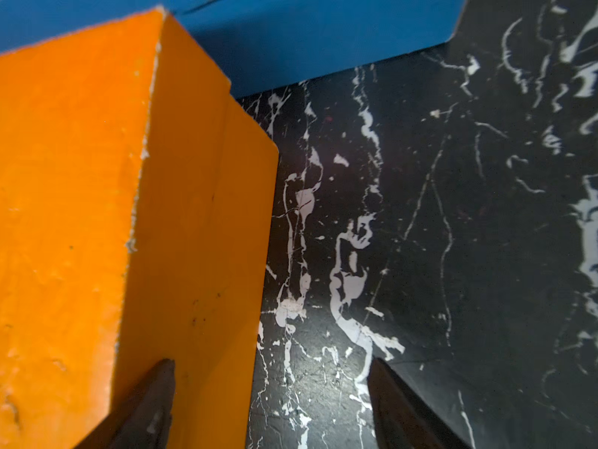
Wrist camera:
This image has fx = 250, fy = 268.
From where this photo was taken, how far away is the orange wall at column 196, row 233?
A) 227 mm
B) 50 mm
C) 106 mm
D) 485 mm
C) 106 mm
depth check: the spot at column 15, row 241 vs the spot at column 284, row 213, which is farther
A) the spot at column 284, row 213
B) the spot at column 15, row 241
A) the spot at column 284, row 213
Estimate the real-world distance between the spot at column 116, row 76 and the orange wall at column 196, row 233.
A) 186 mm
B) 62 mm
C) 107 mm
B) 62 mm
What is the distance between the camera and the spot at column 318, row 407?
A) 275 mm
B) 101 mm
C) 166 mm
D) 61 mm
C) 166 mm
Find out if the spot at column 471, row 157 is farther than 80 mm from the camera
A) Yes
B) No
A) Yes
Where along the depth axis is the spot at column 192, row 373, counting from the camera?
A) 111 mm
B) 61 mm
A) 111 mm
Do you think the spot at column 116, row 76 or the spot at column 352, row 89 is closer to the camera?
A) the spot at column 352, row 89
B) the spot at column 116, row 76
B) the spot at column 116, row 76
